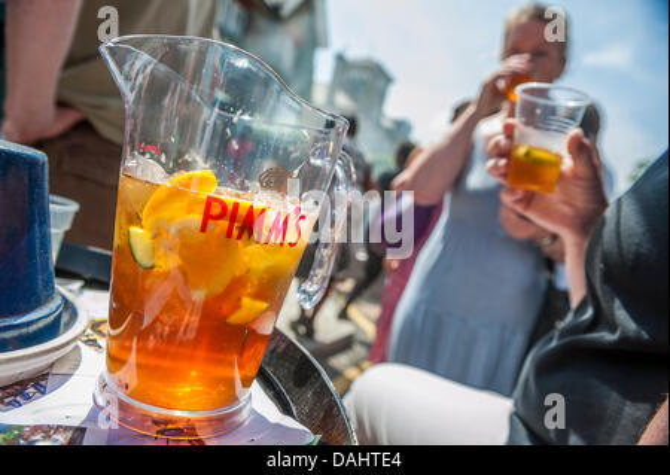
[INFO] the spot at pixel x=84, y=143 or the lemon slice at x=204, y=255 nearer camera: lemon slice at x=204, y=255
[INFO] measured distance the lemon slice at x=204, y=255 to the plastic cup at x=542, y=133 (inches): 18.3
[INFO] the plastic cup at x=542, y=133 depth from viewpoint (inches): 23.2
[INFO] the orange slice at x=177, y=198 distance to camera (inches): 10.4
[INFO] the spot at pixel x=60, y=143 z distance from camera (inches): 25.4
